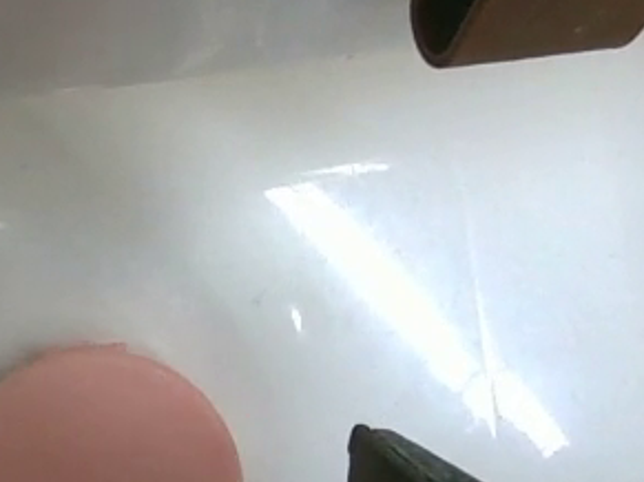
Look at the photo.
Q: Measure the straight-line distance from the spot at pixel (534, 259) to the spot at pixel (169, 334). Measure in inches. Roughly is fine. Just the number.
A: 3
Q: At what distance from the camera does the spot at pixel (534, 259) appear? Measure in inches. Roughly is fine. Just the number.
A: 8
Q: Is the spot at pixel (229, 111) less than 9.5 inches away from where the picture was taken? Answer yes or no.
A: yes
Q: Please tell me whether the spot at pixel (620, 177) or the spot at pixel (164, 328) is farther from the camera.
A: spot at pixel (620, 177)
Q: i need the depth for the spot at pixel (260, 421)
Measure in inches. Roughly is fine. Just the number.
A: 7
